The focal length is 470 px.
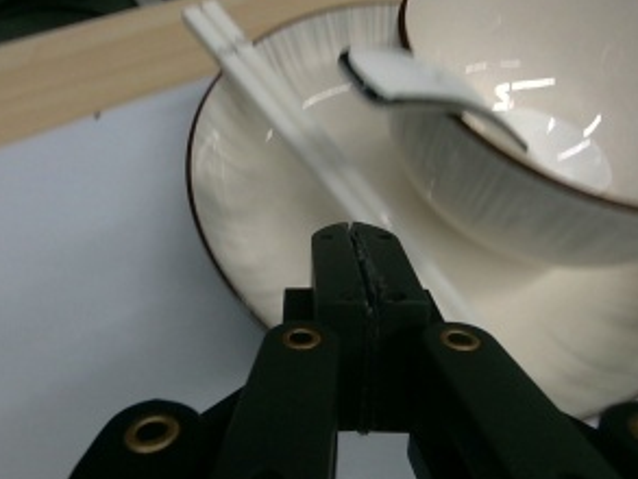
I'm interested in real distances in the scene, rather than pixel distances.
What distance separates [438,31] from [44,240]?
0.521 ft

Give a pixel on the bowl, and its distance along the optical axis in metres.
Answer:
[591, 136], 0.180 metres

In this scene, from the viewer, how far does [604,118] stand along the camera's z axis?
6.96 inches

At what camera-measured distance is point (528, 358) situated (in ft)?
0.504

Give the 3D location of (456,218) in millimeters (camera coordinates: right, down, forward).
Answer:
(40, -6, 140)

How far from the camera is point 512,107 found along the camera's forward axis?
0.184 metres

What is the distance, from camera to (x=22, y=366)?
14.6 centimetres

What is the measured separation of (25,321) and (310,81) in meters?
0.142

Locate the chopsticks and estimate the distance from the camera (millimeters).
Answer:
[284,107], 181 millimeters

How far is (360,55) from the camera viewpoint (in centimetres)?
9.6

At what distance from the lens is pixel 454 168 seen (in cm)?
12.3

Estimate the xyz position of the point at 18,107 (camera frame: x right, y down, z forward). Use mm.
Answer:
(-149, -65, 229)

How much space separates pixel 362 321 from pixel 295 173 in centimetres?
11.7

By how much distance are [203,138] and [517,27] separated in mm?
122

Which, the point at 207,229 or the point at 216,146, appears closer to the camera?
the point at 207,229

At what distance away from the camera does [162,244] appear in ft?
0.567

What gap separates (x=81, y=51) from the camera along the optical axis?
0.254 metres

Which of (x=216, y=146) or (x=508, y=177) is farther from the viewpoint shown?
(x=216, y=146)

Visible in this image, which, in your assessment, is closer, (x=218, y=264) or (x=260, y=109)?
(x=218, y=264)
